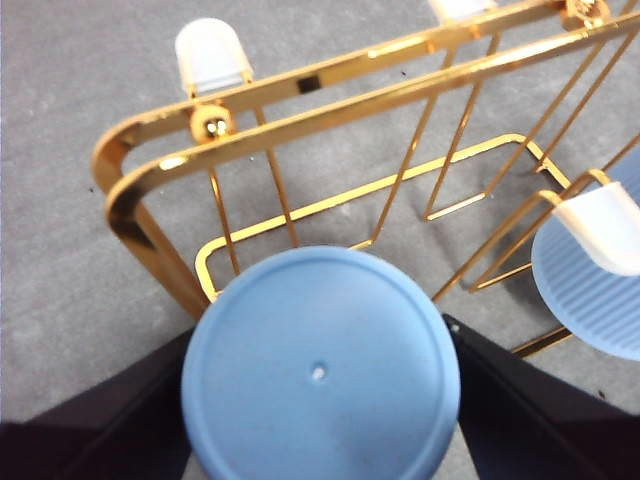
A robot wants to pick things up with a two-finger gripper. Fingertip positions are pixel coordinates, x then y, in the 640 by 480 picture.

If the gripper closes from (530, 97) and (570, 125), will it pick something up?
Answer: Yes

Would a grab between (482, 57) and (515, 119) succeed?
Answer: No

